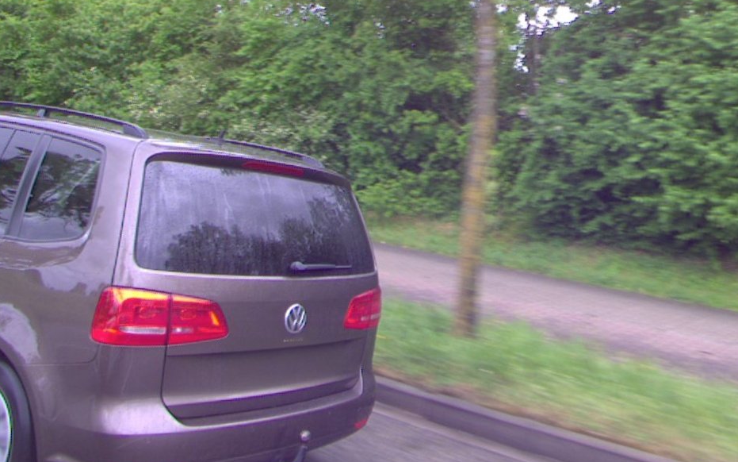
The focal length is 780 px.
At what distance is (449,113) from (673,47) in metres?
5.22

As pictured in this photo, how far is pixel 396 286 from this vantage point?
3.31 metres

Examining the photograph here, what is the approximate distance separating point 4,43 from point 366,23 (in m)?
11.9

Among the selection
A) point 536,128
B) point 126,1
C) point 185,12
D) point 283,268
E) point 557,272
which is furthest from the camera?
point 126,1

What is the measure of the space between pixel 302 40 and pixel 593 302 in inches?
416

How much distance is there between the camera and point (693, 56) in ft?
38.6

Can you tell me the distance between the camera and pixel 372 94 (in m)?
16.4

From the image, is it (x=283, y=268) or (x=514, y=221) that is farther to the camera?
(x=514, y=221)

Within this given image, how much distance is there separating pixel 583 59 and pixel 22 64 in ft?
57.6

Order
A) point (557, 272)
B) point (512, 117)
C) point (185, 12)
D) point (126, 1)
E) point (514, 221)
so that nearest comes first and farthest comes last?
point (557, 272) → point (514, 221) → point (512, 117) → point (185, 12) → point (126, 1)

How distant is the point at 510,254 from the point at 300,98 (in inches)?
278

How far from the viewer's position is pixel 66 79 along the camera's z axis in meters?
23.2

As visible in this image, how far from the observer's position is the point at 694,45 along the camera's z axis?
11.4m

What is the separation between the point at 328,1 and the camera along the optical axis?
61.7 ft

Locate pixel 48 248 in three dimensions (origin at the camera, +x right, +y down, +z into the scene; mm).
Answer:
(-1448, 72, 3932)

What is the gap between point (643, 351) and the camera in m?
7.30

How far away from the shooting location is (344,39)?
17980 mm

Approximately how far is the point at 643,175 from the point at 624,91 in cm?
155

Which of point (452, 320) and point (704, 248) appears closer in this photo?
point (452, 320)

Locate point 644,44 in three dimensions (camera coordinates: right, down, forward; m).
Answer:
(4.90, -3.20, 13.32)

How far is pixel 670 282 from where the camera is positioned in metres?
11.6

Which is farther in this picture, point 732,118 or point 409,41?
point 409,41

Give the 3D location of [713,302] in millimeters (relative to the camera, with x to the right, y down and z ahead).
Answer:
(4842, 993, 10444)
